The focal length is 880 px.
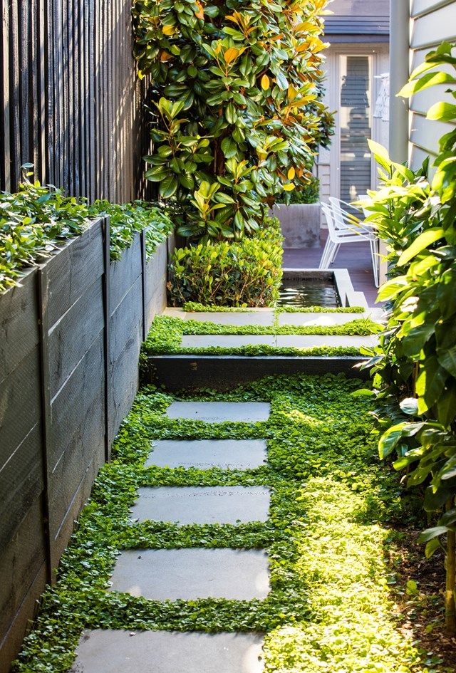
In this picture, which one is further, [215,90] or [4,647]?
[215,90]

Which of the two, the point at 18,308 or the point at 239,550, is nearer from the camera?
the point at 18,308

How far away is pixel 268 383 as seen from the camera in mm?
5750

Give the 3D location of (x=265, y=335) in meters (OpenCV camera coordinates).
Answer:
(0.27, -0.01, 6.30)

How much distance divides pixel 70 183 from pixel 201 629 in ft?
10.3

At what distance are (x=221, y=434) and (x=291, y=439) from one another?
0.41 meters

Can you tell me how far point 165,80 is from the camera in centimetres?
800

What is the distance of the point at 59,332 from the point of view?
327 centimetres

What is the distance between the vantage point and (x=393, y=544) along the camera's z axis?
3398 millimetres

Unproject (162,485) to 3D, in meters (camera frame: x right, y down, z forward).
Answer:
(-0.31, 0.71, 4.17)

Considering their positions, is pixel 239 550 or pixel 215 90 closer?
pixel 239 550

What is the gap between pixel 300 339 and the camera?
621cm

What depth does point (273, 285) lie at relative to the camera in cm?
803

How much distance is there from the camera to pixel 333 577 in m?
3.15

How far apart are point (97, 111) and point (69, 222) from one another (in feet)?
8.21

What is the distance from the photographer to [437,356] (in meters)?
2.39

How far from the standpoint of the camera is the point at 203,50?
774cm

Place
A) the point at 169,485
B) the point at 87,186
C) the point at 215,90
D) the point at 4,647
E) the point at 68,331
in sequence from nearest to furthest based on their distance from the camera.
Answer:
the point at 4,647, the point at 68,331, the point at 169,485, the point at 87,186, the point at 215,90

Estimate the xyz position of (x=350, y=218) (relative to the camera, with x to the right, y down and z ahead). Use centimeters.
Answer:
(62, -60, 445)

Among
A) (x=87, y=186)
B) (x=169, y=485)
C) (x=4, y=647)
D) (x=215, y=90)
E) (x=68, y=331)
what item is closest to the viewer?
(x=4, y=647)

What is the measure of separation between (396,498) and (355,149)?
14700 mm

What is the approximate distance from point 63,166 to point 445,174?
10.3 ft

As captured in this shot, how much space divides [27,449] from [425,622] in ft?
4.55
